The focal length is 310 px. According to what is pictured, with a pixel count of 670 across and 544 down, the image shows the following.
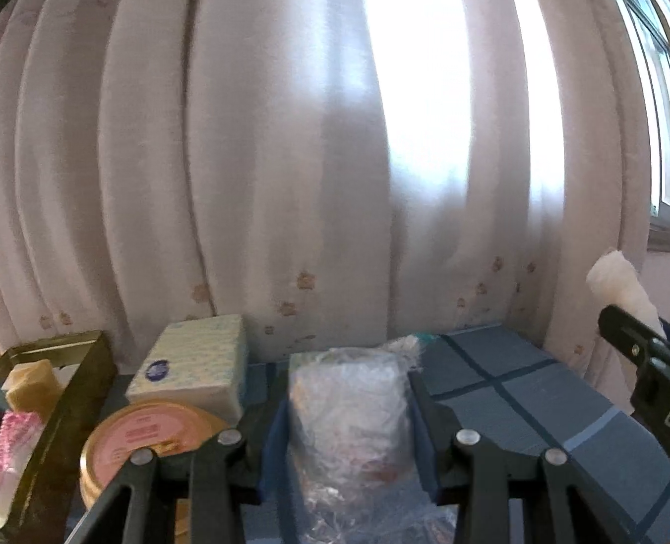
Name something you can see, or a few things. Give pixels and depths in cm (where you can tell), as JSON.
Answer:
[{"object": "olive metal tin", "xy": [73, 410]}, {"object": "blue checked table", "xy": [530, 401], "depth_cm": 21.6}, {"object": "pale tissue pack", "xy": [193, 361], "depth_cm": 21.9}, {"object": "round pink-lidded tin", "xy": [144, 435], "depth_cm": 13.8}, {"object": "yellow sponge", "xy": [28, 393]}]

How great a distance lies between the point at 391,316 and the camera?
1.110ft

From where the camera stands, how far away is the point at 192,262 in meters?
0.281

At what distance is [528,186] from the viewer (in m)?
0.302

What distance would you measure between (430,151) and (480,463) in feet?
0.944

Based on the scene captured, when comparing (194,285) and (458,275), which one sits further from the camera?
(458,275)

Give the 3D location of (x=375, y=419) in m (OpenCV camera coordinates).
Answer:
(0.013, 0.048, 0.090)

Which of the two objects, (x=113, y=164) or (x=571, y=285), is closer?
(x=113, y=164)

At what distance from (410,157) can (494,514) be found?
0.294 metres

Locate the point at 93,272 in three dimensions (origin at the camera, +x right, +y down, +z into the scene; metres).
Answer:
(-0.258, -0.008, 0.248)

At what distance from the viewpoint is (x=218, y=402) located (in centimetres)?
19.6

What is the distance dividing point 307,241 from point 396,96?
0.171m

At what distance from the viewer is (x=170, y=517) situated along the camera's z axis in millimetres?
51

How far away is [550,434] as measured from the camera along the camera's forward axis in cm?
17.3

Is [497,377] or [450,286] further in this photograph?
[450,286]

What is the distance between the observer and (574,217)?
0.241m

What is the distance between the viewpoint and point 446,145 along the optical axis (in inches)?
11.09

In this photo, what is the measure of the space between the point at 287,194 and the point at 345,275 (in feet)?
0.323
